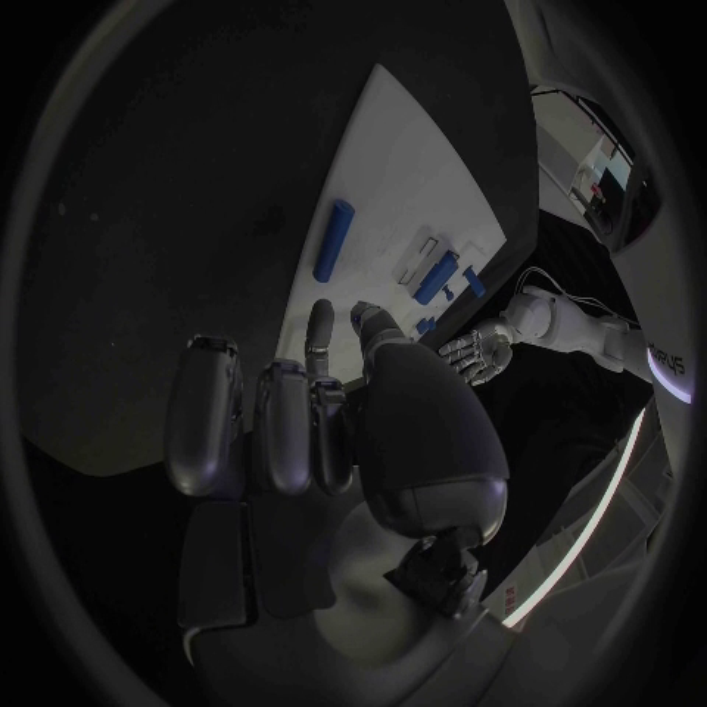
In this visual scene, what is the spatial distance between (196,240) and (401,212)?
0.149 m

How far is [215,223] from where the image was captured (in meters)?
0.089

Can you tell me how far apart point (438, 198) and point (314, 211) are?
0.114 metres

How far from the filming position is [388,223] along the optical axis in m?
0.148

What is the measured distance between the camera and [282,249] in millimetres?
127

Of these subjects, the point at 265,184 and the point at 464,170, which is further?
the point at 464,170

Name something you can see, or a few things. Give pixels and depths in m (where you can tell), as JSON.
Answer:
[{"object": "blue bar", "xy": [335, 240], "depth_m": 0.121}, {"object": "blue cylinder", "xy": [436, 279], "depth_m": 0.207}, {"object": "wrists", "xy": [533, 318]}]

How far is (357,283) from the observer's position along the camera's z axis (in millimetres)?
189

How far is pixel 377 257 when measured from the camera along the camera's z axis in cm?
17.4

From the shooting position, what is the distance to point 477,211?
18.7cm

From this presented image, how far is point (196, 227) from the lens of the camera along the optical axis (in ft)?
0.277

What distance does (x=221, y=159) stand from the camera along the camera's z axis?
0.067 m

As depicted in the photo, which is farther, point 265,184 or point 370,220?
point 370,220

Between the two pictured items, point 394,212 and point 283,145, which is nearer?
point 283,145

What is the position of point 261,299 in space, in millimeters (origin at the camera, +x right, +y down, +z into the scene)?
(-71, -35, 152)

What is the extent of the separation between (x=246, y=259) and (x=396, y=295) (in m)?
0.178

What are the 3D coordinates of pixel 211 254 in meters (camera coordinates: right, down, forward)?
(-0.085, -0.049, 0.101)

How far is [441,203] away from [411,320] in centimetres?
18.5
